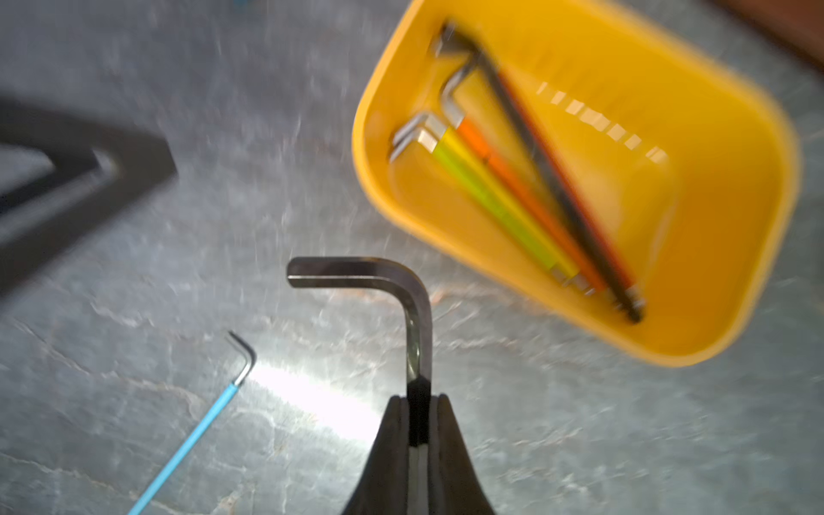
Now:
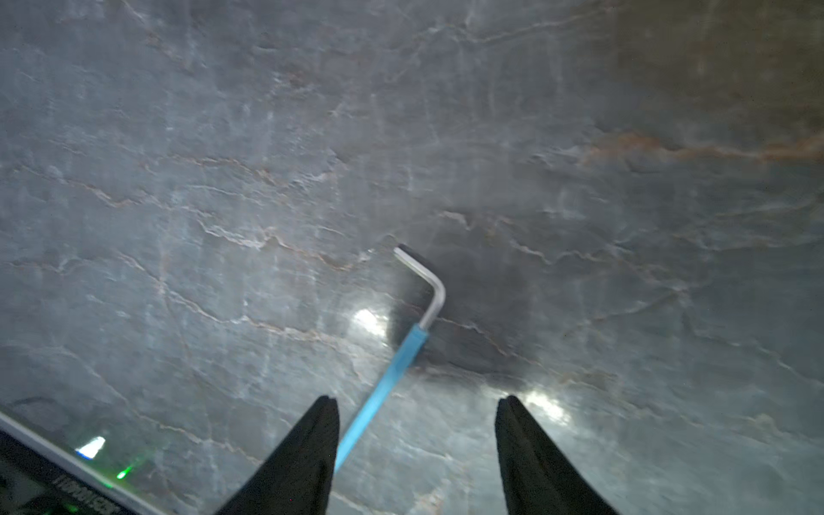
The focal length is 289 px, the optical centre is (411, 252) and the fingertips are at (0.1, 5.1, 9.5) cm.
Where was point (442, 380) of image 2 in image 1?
[245, 416]
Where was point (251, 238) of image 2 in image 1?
[130, 319]
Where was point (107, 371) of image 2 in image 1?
out of view
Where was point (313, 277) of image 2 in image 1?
[170, 347]
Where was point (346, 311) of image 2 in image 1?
[189, 371]
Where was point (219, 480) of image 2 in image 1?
[60, 503]
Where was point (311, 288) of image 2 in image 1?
[168, 354]
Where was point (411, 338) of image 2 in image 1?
[228, 390]
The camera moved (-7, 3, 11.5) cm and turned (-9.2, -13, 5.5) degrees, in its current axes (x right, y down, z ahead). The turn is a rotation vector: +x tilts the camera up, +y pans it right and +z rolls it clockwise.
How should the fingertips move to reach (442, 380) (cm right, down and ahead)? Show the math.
Same point in image 1: (245, 416)
Lens distortion: small
Corrected for the turn = (245, 416) rotated by (9.2, 13, -5.5) degrees = (343, 358)
Shift in x = 343 − 442 = -99 px
Pixels from centre = 343 − 411 = -68 px
Depth = (focal length × move right − pixels from centre × move ahead) / shift = (289 × (-7) − (-68) × 11.5) / (-99) = (-2023 − (-782)) / (-99) = -1241 / (-99) = 12.5 cm
Right of the camera ≈ 1.3 cm
Down from the camera ≈ 5.1 cm
Offset = (right, down, depth) − fingertips = (1.3, 5.1, 12.5) − (0.1, 5.1, 9.5) = (1.2, 0.0, 3.0) cm
Between the fingers? no
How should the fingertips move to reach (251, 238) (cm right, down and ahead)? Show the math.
Same point in image 1: (130, 319)
Lens distortion: small, but non-square pixels can throw off triangulation
Estimated depth ≈ 13.1 cm
Right of the camera = (x − centre x) × depth / focal length = (251 − 411) × 13.1 / 289 = -7.3 cm
Down from the camera = (y − centre y) × depth / focal length = (238 − 252) × 13.1 / 289 = -0.6 cm
Offset = (right, down, depth) − fingertips = (-7.3, -0.6, 13.1) − (0.1, 5.1, 9.5) = (-7.4, -5.7, 3.6) cm
Between the fingers? no
